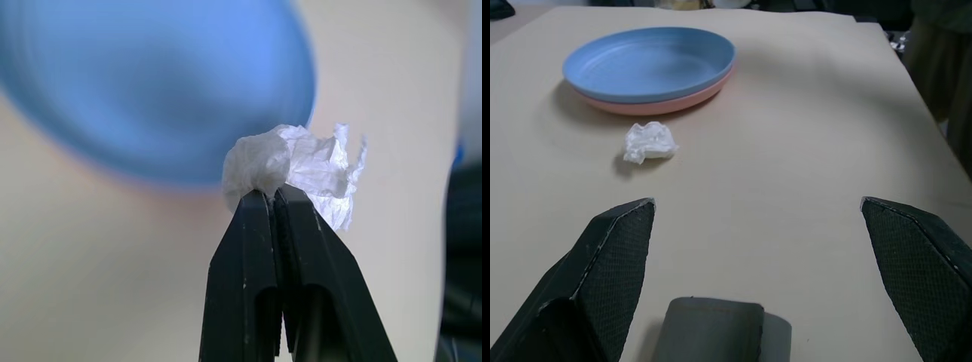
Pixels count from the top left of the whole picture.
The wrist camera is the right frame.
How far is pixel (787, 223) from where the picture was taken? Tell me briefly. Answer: Looking through the camera, pixel (787, 223) is about 21.8cm away.
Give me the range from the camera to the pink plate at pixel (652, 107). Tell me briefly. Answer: Looking through the camera, the pink plate at pixel (652, 107) is about 29.3cm away.
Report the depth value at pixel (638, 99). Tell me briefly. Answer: Pixel (638, 99) is at a depth of 28.4cm.
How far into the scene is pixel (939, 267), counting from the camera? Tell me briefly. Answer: The distance from the camera to pixel (939, 267) is 6.4cm.
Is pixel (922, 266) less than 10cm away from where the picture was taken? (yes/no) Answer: Yes
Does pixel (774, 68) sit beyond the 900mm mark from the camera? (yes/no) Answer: No
